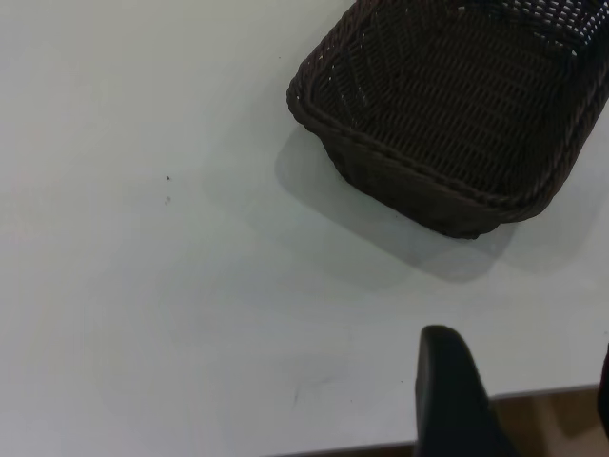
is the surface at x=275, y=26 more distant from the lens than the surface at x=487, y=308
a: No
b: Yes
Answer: b: Yes
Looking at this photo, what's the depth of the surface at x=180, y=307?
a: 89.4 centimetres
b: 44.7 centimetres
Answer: b: 44.7 centimetres
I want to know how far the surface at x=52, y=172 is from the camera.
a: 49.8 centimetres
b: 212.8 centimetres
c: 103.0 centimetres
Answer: a: 49.8 centimetres
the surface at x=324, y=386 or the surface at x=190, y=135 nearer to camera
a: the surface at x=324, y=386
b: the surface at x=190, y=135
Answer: a: the surface at x=324, y=386
